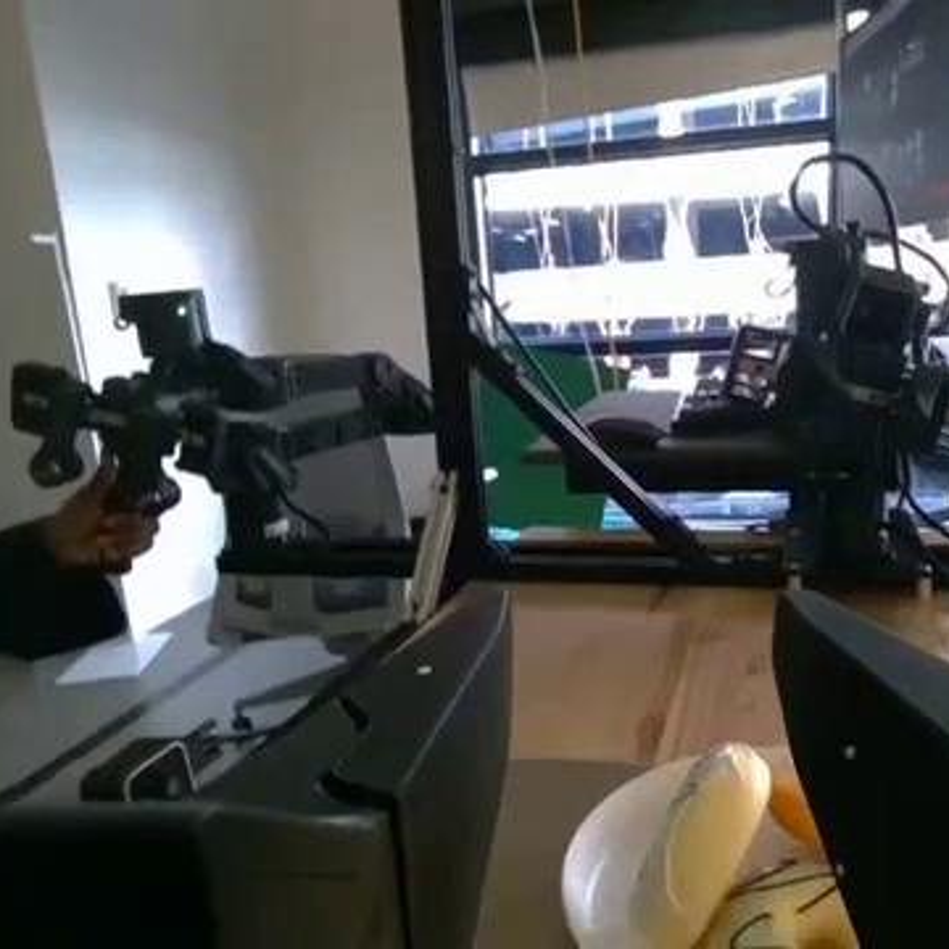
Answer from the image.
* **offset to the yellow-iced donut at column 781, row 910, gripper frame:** Right by 6.6 centimeters, down by 21.1 centimeters, forward by 14.7 centimeters
